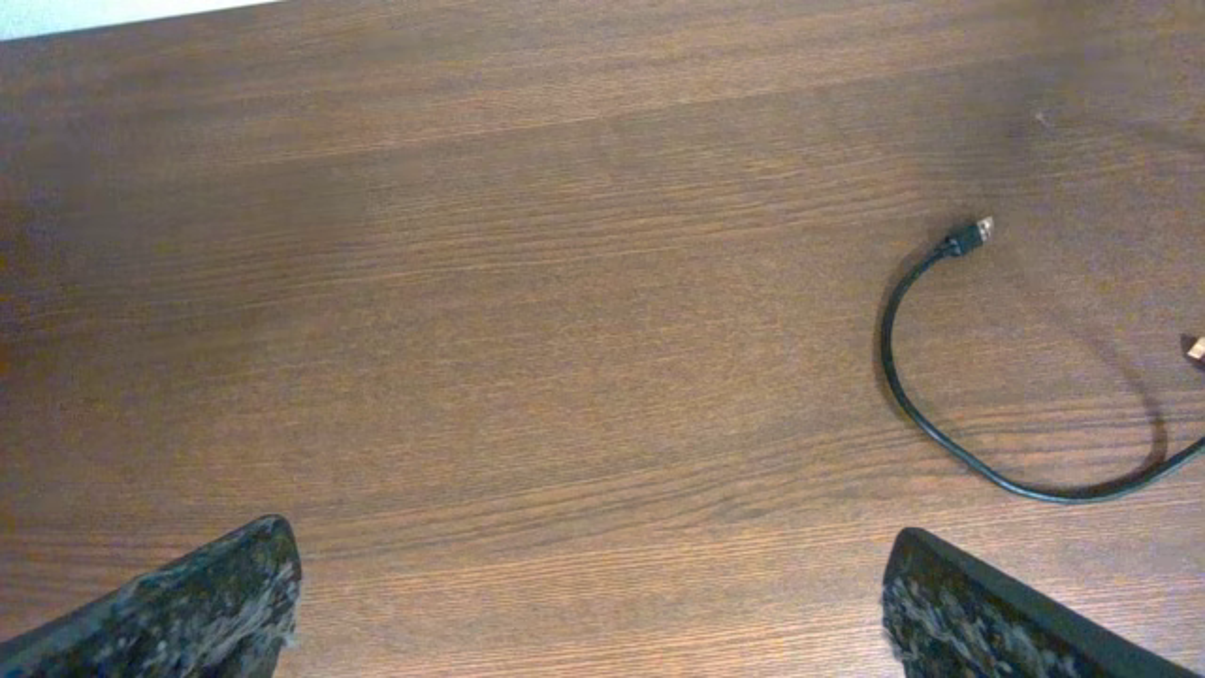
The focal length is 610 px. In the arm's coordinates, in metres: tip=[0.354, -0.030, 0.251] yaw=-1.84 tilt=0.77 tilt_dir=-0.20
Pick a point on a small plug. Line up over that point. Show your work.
Small plug: pixel (964, 242)
Going straight down, the gripper lands at: (634, 543)
Offset right in the picture ≈ 0.205 m
Offset up in the picture ≈ 0.178 m
Picture right, in the arm's axes = (cos(yaw), sin(yaw)) = (cos(-1.84), sin(-1.84)) = (-0.266, -0.964)
Picture up, in the arm's axes = (-sin(yaw), cos(yaw)) = (0.964, -0.266)
Move = offset right × picture right + offset up × picture up = 0.205 × (-0.266, -0.964) + 0.178 × (0.964, -0.266) = (0.117, -0.245) m
New position = tip + move = (0.354, -0.030) + (0.117, -0.245) = (0.471, -0.275) m
Length of the move = √(0.117² + (-0.245)²) = 0.272 m
Lined up before the move (within 0.02 m)? 0.272 ≥ 0.02, so no
